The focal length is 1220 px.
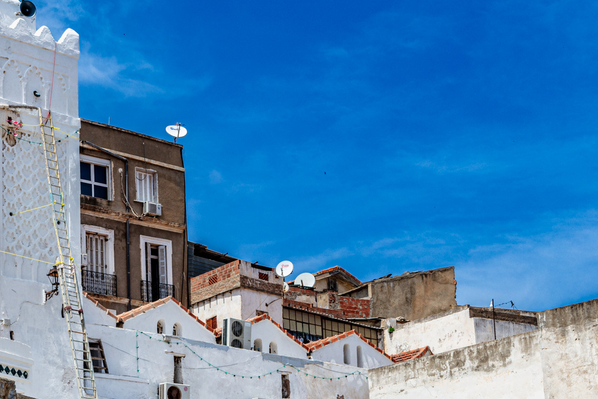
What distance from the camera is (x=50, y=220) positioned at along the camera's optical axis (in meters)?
24.5

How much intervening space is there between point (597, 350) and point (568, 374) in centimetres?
87

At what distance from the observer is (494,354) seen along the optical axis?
84.5 feet

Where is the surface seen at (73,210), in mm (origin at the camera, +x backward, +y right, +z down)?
(-25135, -4659, 220)

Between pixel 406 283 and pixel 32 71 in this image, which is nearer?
pixel 32 71

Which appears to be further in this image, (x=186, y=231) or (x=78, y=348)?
(x=186, y=231)

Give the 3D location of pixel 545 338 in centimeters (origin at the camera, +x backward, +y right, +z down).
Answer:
(-2456, 494, 278)

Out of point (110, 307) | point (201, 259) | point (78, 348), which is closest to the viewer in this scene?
point (78, 348)

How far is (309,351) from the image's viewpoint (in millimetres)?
29949

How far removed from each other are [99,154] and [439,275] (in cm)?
1341

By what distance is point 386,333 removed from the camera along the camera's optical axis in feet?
124

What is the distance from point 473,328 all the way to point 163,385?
13.2 metres

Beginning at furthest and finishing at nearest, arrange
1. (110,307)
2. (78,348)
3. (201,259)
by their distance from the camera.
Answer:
(201,259)
(110,307)
(78,348)

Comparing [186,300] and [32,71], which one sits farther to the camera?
[186,300]

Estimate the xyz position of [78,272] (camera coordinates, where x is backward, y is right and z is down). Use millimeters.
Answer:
(-24548, -4443, 1474)

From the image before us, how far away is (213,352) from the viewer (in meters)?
26.6

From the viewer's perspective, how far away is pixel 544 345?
24.6m

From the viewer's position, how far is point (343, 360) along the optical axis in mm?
30570

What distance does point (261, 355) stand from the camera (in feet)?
90.4

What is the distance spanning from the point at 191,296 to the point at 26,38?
11.6 metres

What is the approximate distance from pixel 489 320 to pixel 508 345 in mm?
10831

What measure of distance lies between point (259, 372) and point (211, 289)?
6.96m

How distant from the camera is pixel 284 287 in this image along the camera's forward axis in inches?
1524
